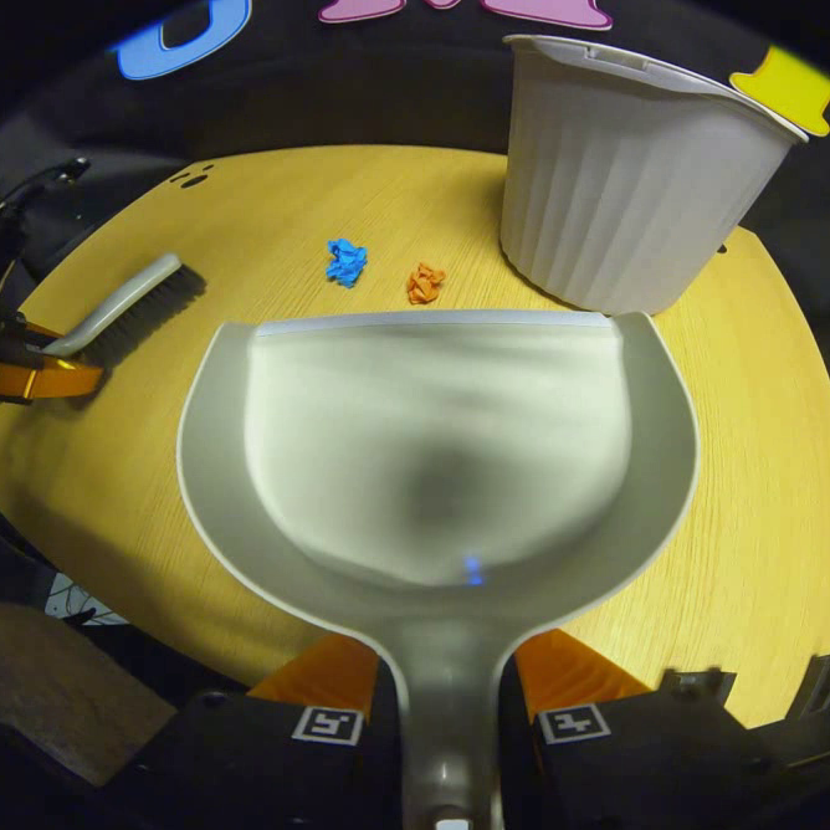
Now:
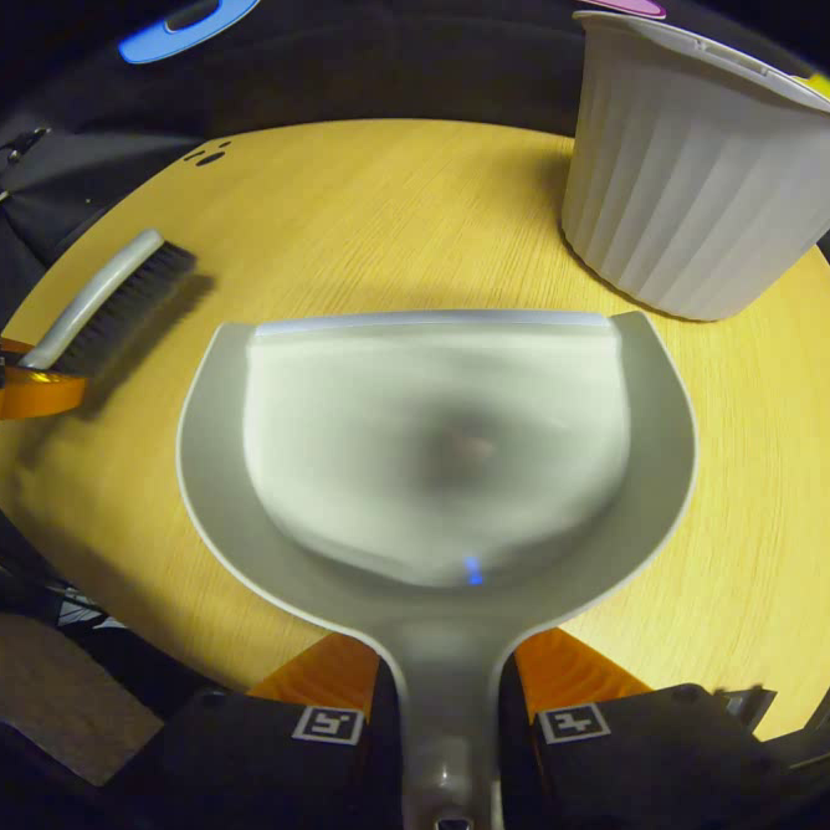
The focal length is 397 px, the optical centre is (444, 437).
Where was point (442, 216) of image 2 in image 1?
[393, 241]
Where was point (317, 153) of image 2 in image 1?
[285, 179]
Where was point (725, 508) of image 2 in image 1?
hidden
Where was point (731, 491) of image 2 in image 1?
hidden
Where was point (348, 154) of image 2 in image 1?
[313, 181]
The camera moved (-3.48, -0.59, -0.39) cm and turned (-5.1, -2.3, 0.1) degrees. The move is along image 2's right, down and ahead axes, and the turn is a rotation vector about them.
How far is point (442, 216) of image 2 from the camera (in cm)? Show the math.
In image 1: (393, 241)
Lens distortion: too large to triangulate
Depth: about 32.4 cm
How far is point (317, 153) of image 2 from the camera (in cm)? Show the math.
In image 1: (285, 179)
Lens distortion: too large to triangulate
Depth: about 38.7 cm
